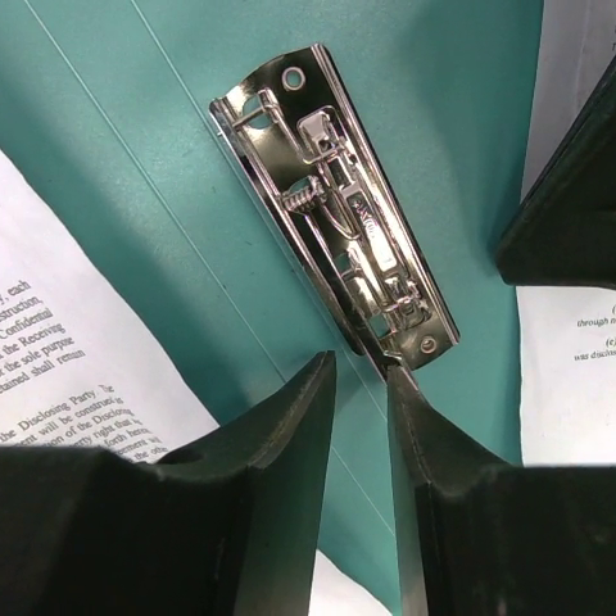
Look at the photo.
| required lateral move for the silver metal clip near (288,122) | left |
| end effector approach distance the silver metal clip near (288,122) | 0.041 m |
